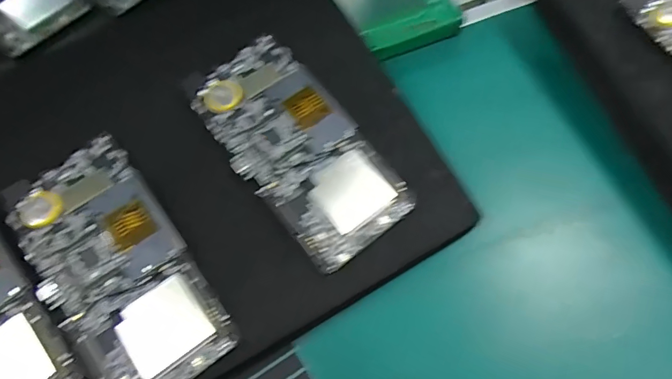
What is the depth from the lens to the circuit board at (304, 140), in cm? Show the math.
Edges: (220, 64), (373, 241)
Real size across the view ≈ 14.6 cm
Size in the image = sqrt((373 - 220)^2 + (241 - 64)^2) = 234 px
Focal length ≈ 420 px
Depth = focal length * real size / size in the image = 420 * 14.6 / 234 = 26.2 cm
